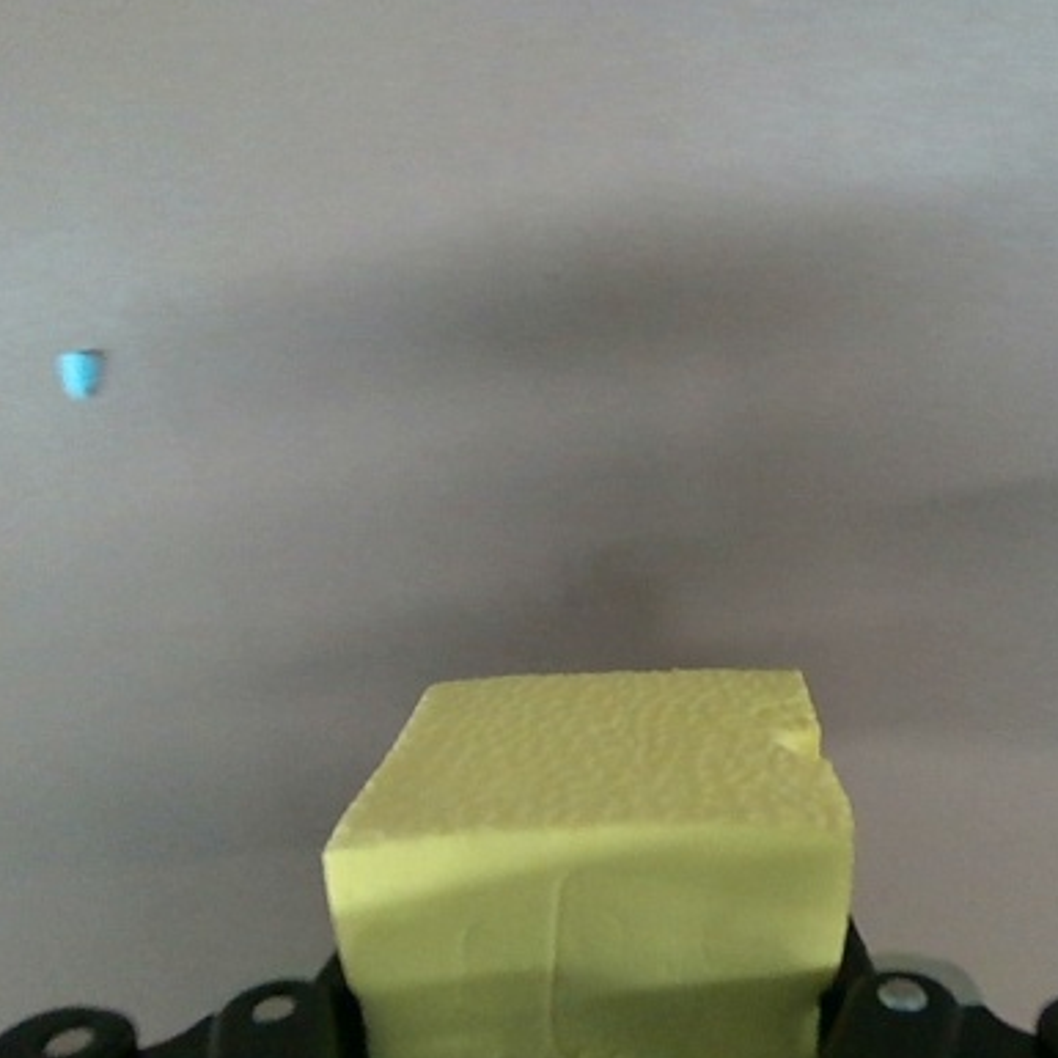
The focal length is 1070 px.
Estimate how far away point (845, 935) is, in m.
0.125
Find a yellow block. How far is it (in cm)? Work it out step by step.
Pixel: (589, 869)
Edge pixels: (333, 915), (847, 915)
Span in pixels = 847 - 333 = 514 px
Real span ≈ 5.6 cm
Distance = focal length × real span / span in pixels = 1070 × 5.6 / 514 = 11.7 cm
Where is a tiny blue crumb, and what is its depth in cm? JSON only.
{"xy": [83, 364], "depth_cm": 26.8}
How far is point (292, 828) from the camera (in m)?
0.299
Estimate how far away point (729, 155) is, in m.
0.232
